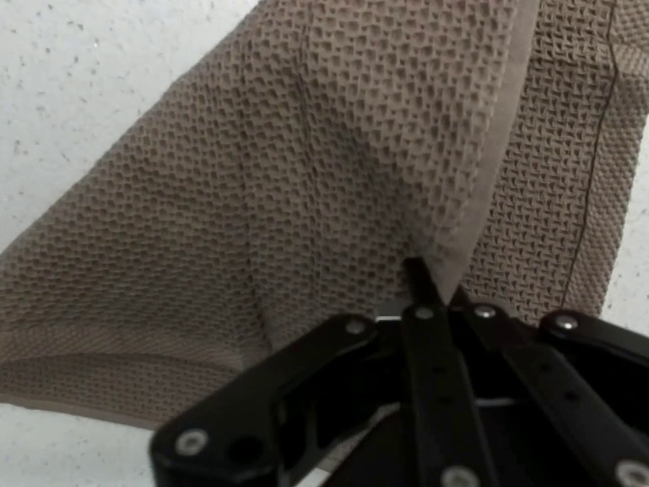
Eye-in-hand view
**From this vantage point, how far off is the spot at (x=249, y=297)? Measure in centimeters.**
It's 20.0 centimeters away.

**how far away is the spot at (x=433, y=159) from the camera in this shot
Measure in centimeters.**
It's 15.5 centimeters away.

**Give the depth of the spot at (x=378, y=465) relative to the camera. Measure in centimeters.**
About 8.2 centimeters from the camera.

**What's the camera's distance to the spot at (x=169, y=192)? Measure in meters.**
Somewhere near 0.183 meters.

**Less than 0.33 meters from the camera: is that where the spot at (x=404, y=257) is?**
yes

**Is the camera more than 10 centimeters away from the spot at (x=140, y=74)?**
yes

